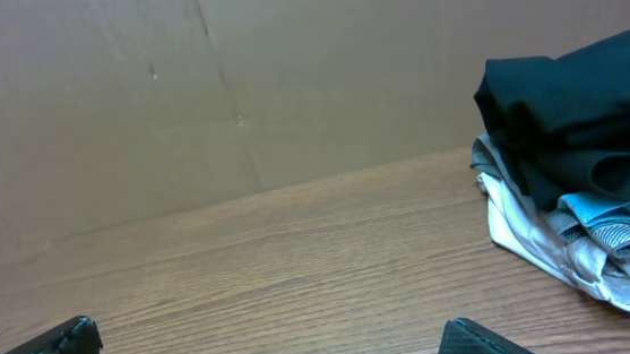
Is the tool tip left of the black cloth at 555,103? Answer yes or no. Yes
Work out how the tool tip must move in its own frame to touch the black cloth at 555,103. 0.194 m right; 0.030 m up; 0.183 m forward
